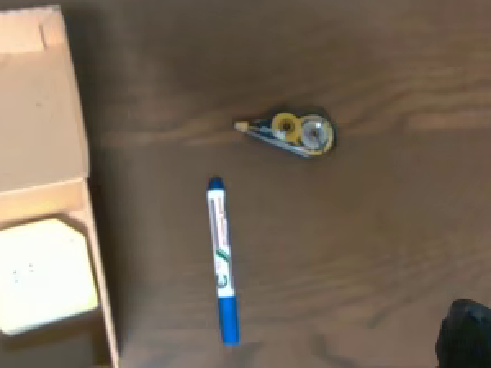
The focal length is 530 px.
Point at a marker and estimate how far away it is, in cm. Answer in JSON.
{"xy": [218, 208], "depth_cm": 47.2}
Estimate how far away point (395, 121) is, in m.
0.531
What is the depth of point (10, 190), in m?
0.374
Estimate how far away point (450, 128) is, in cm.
53.6
